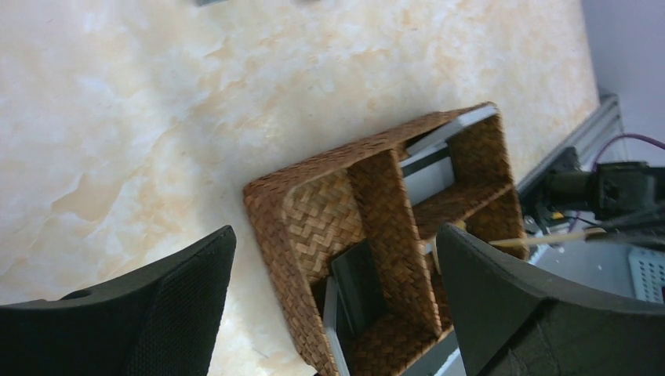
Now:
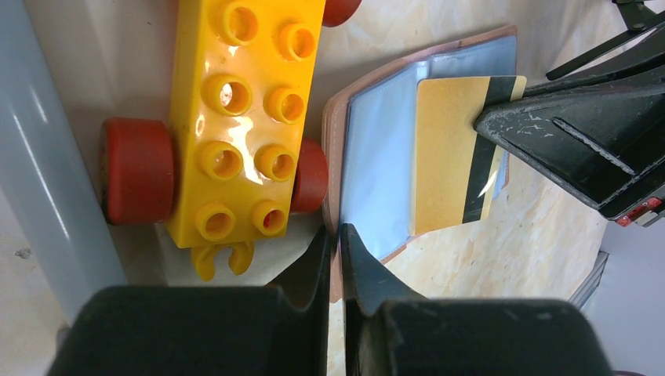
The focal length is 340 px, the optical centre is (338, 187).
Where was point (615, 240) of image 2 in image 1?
[615, 78]
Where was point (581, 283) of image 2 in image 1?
[588, 116]
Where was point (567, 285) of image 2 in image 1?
[564, 109]
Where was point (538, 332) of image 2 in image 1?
on the gripper
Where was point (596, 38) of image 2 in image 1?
out of view
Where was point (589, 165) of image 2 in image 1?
out of view
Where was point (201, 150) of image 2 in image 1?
out of view
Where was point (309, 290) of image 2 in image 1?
on the gripper
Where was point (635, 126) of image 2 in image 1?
out of view
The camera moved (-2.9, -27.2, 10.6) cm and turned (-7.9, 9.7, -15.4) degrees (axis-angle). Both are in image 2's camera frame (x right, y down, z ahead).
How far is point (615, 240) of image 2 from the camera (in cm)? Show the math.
Match in image 1: (615, 78)
Lens distortion: small
Without the rotation = (615, 78) rotated by (7.9, -9.7, 15.4) degrees = (561, 106)
Parallax in y = 106 - 240 = -134 px
Pixels from centre = 106 - 187 = -81 px
Depth = (focal length * move down - pixels from centre * move ahead) / parallax = (340 * (-27.2) - (-81) * 10.6) / (-134) = (-9248 - (-858.6)) / (-134) = -8389.4 / (-134) = 62.6 cm
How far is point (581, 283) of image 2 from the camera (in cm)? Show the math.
Match in image 1: (588, 116)
Lens distortion: small
Without the rotation = (588, 116) rotated by (7.9, -9.7, 15.4) degrees = (528, 133)
Parallax in y = 133 - 283 = -150 px
Pixels from centre = 133 - 187 = -54 px
Depth = (focal length * move down - pixels from centre * move ahead) / parallax = (340 * (-27.2) - (-54) * 10.6) / (-150) = (-9248 - (-572.4)) / (-150) = -8675.6 / (-150) = 57.8 cm
